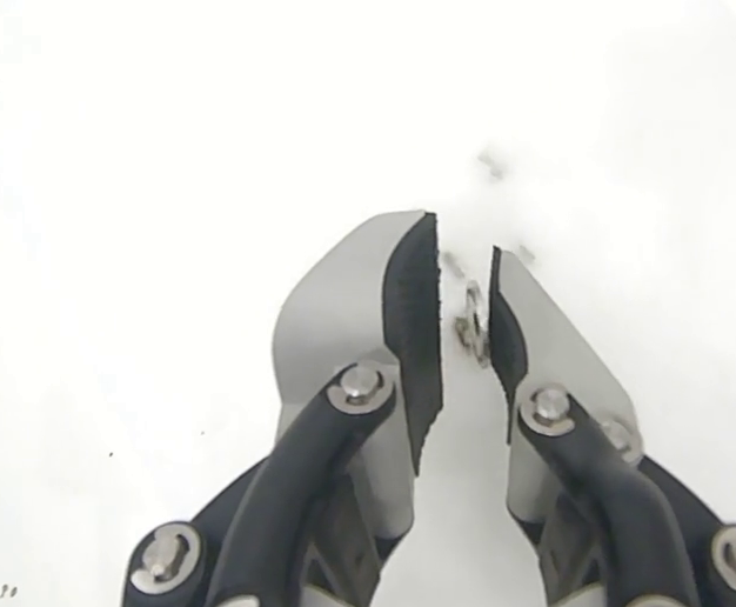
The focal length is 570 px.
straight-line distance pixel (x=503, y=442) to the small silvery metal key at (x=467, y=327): 31mm
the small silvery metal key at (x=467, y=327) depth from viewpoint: 148mm
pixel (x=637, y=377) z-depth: 135mm
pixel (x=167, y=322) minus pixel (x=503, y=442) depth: 29mm
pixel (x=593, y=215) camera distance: 140mm
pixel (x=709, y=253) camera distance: 131mm
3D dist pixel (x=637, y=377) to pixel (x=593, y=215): 43mm
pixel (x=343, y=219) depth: 159mm
